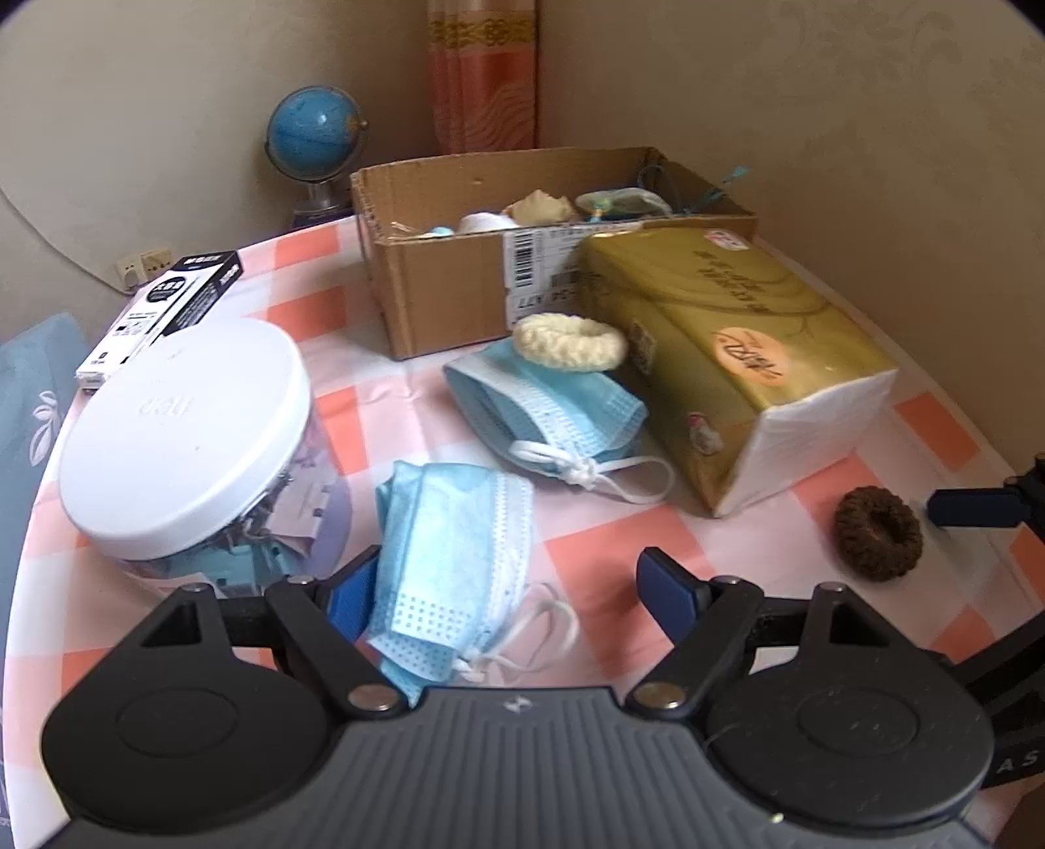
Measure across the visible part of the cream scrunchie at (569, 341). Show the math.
Real size ≈ 4.7 cm
Edge pixels: (511, 335), (627, 351)
Size in pixels = √((627 - 511)² + (351 - 335)²) = 117 px
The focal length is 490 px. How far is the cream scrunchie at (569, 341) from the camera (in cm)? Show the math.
Distance = focal length · real size / size in pixels = 490 · 4.7 / 117 = 19.7 cm
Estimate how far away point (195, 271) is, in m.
0.301
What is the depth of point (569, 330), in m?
0.205
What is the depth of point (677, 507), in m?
0.183
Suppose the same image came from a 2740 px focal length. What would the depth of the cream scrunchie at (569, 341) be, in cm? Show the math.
Distance = focal length · real size / size in pixels = 2740 · 4.7 / 117 = 110.1 cm
